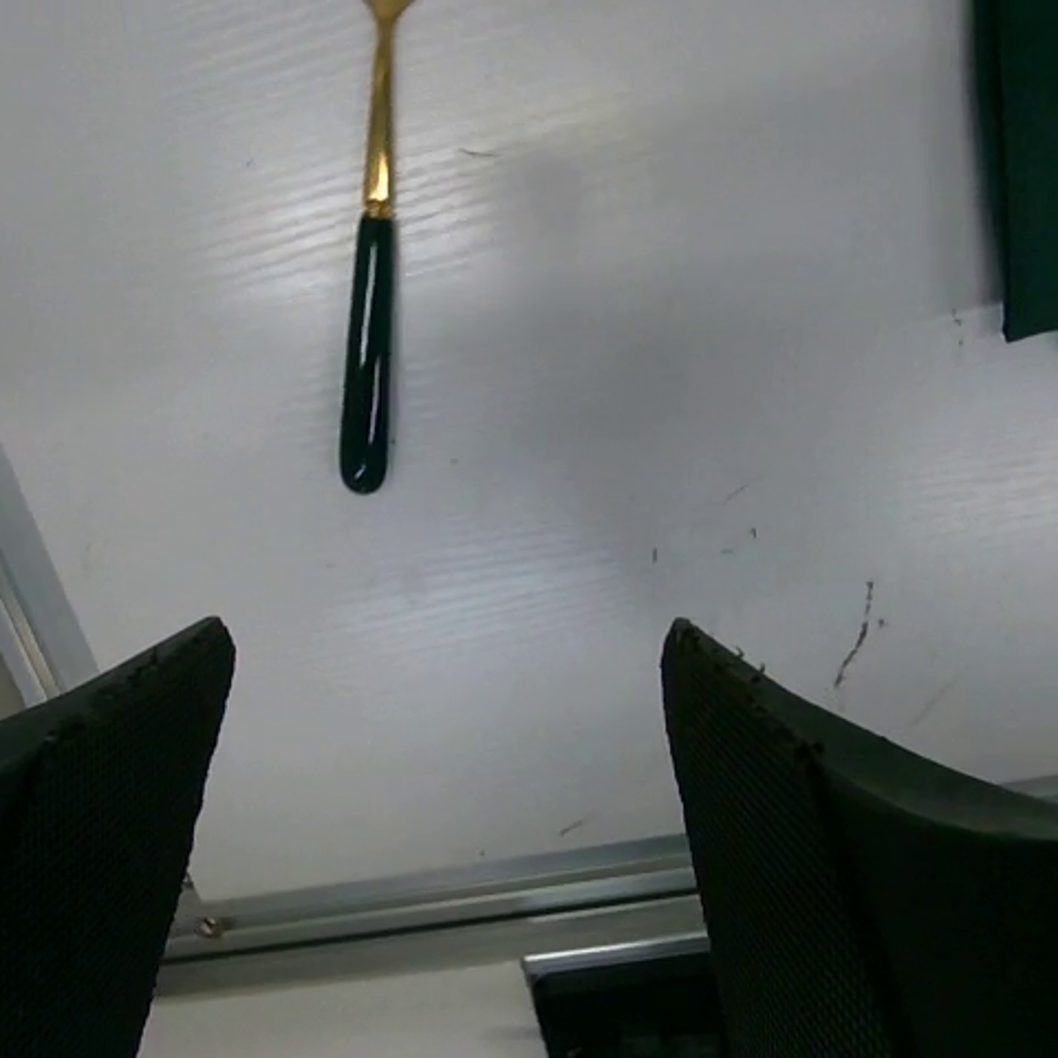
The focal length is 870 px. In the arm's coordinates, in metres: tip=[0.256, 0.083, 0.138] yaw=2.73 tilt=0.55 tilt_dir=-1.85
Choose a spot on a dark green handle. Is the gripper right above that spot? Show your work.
Dark green handle: pixel (366, 419)
Going straight down, the gripper lands at: (495, 452)
Gap right in the image ≈ -0.038 m
Gap up in the image ≈ 0.012 m
Image right, in the arm's axes = (cos(yaw), sin(yaw)) = (cos(2.73), sin(2.73)) = (-0.916, 0.400)
Image up, in the arm's axes = (-sin(yaw), cos(yaw)) = (-0.400, -0.916)
Move = gap right * image right + gap up * image up = -0.038 * (-0.916, 0.400) + 0.012 * (-0.400, -0.916) = (0.030, -0.026) m
Goal = tip + move = (0.256, 0.083) + (0.030, -0.026) = (0.286, 0.057) m
Length of the move = sqrt(0.030^2 + (-0.026)^2) = 0.040 m
Lined up (within 0.02 m)? 0.040 >= 0.02, so no
